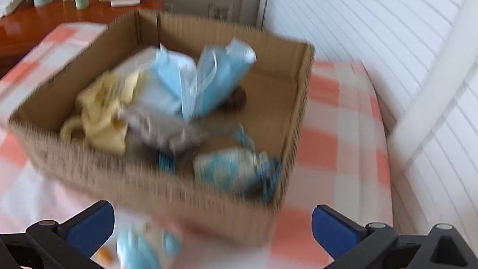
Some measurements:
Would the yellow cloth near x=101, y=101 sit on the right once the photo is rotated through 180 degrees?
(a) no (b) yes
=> (b) yes
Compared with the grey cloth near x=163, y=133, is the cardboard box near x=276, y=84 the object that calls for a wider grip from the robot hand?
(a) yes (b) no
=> (a) yes
